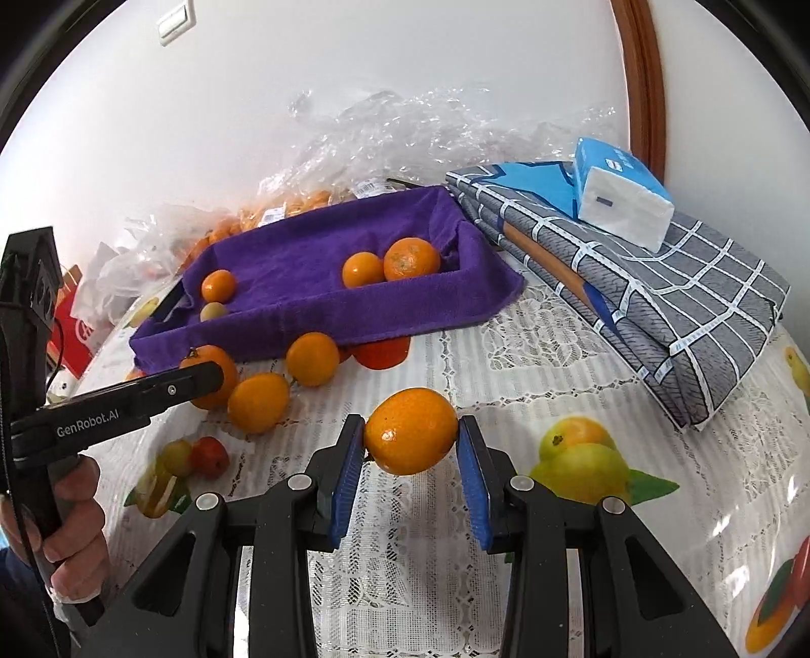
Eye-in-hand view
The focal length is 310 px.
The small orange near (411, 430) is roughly 3.4cm across.
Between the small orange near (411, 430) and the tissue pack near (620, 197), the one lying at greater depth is the tissue pack.
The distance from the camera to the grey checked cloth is 12.3cm.
